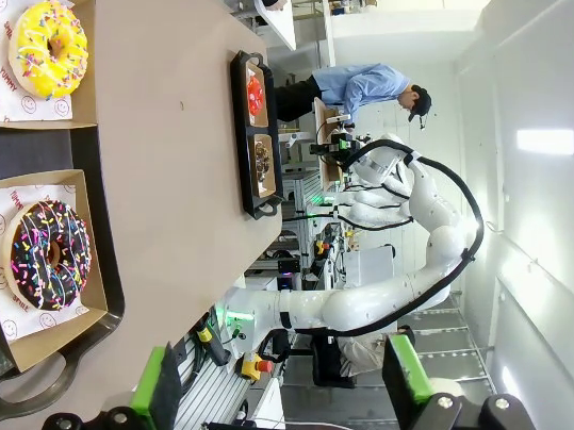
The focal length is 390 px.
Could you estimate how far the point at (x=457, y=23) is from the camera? 4.009 m from the camera.
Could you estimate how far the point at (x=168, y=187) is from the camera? 0.560 m from the camera.
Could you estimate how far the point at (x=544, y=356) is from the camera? 2.743 m from the camera.
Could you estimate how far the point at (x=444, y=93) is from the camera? 4.605 m from the camera.
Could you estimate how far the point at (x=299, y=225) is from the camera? 2.639 m from the camera.
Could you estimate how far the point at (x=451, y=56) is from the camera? 4.448 m from the camera.
